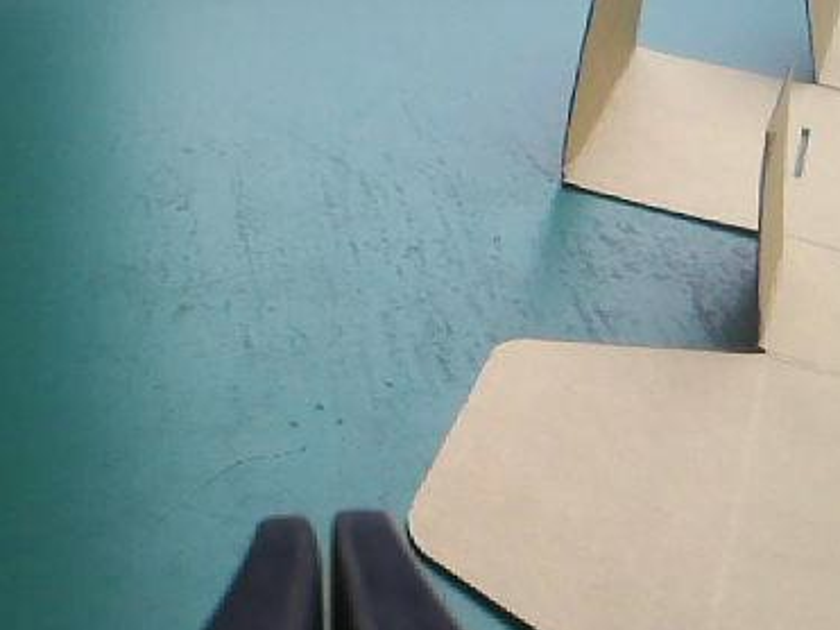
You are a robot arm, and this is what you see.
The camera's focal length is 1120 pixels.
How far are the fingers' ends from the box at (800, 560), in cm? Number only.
30
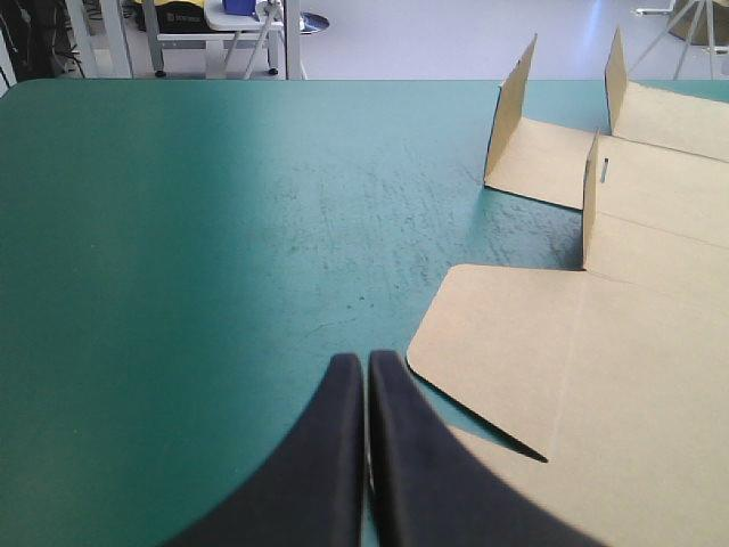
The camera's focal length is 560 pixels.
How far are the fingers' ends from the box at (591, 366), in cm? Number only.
30
